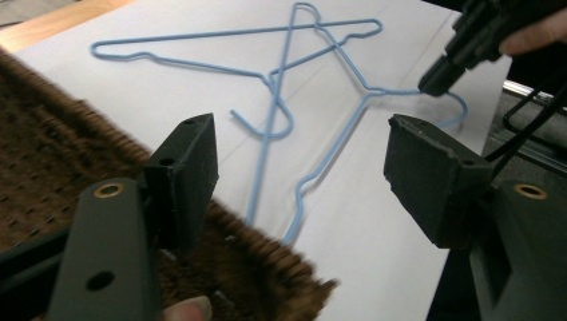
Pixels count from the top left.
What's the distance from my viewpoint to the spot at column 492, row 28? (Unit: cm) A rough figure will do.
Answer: ~24 cm
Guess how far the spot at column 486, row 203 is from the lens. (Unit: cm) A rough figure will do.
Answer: ~8 cm
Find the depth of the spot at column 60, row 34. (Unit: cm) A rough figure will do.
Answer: ~37 cm
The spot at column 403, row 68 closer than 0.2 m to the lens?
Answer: no
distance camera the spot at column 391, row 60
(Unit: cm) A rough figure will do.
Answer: ~38 cm
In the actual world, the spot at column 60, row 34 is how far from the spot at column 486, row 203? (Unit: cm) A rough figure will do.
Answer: ~48 cm
